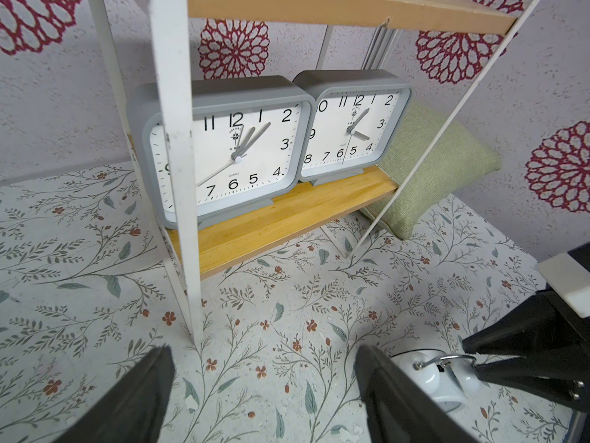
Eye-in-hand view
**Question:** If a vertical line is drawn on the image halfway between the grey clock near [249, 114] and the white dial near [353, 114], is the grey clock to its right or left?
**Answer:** Left

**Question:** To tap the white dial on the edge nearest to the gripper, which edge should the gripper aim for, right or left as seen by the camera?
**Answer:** Left

